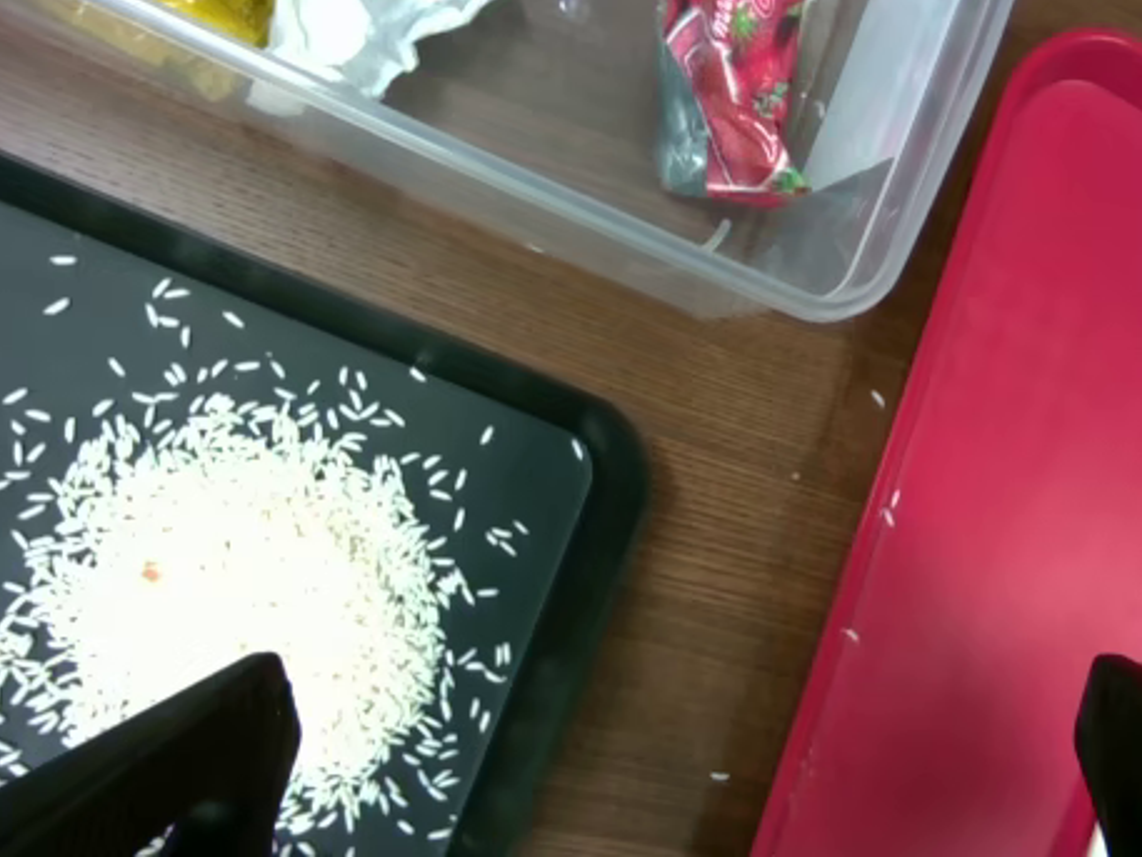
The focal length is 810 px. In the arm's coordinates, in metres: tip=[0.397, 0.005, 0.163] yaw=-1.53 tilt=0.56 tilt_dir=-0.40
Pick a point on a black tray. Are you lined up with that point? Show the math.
Black tray: pixel (568, 468)
Going straight down, the gripper lands at: (552, 536)
Gap right in the picture: about 0.005 m
Gap up in the picture: about 0.021 m
Picture right, in the arm's axes = (cos(yaw), sin(yaw)) = (cos(-1.53), sin(-1.53)) = (0.041, -0.999)
Picture up, in the arm's axes = (-sin(yaw), cos(yaw)) = (0.999, 0.041)
Move = gap right * picture right + gap up * picture up = 0.005 * (0.041, -0.999) + 0.021 * (0.999, 0.041) = (0.021, -0.004) m
New position = tip + move = (0.397, 0.005) + (0.021, -0.004) = (0.418, 0.001) m
Distance to move = sqrt(0.021^2 + (-0.004)^2) = 0.021 m
Lined up (within 0.02 m)? 0.021 >= 0.02, so no
